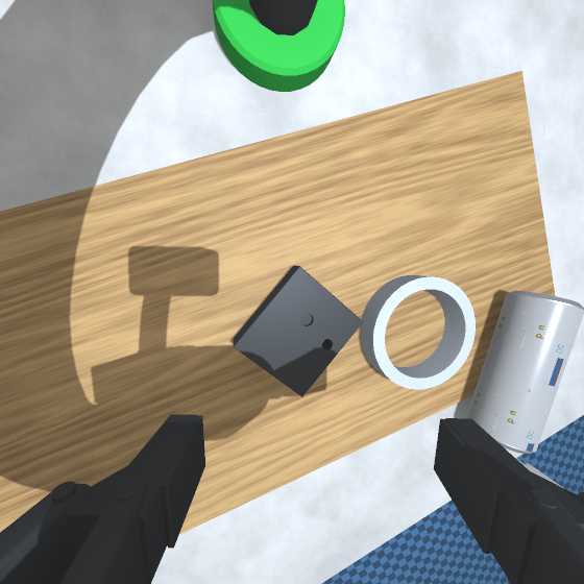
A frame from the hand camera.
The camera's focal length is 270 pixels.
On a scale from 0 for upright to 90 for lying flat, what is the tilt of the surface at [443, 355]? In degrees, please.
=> 0
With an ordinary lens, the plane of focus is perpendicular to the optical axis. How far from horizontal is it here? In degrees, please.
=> 14
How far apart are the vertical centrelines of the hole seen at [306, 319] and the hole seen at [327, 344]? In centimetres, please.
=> 2.6
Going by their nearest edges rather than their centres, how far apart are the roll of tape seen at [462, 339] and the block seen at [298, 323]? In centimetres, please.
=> 0.9
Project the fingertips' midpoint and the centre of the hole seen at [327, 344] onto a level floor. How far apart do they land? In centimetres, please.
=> 4.0
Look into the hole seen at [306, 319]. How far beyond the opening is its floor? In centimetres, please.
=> 0.4
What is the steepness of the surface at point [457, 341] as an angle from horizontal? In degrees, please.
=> 89
